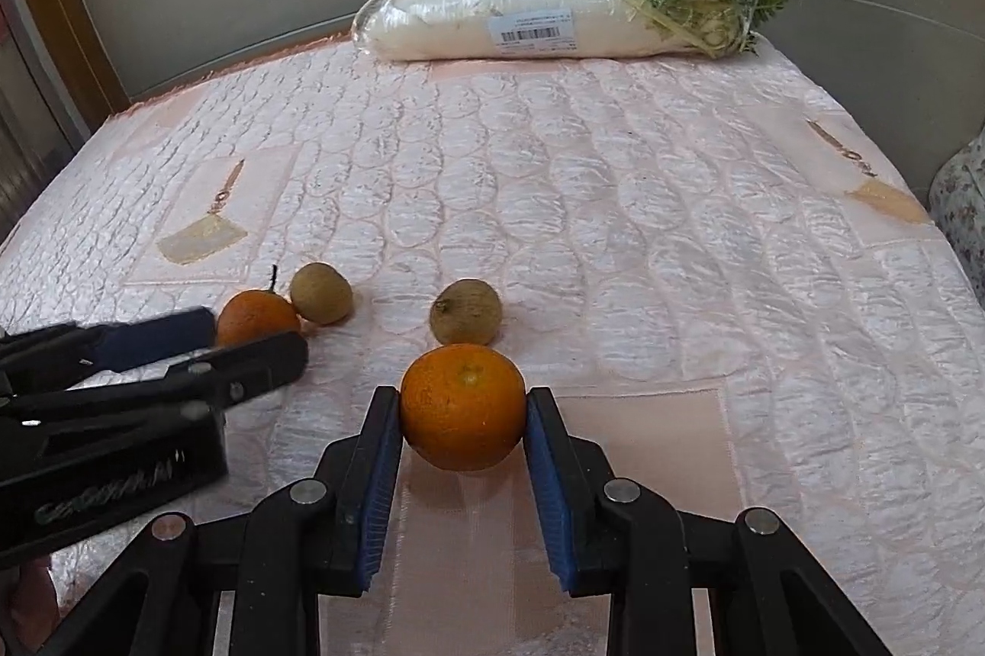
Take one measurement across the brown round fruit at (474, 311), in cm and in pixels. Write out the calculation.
True size ~ 2.4 cm
Edge pixels: (430, 311), (501, 311)
Size in the image = 501 - 430 = 71 px
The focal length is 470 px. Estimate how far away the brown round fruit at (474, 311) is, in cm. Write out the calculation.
Distance from the camera = focal length * true size / size in the image = 470 * 2.4 / 71 = 15.9 cm
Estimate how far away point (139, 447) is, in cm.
7.9
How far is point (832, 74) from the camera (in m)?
0.55
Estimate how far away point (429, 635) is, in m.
0.10
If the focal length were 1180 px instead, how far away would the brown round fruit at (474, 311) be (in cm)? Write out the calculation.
Distance from the camera = focal length * true size / size in the image = 1180 * 2.4 / 71 = 39.9 cm
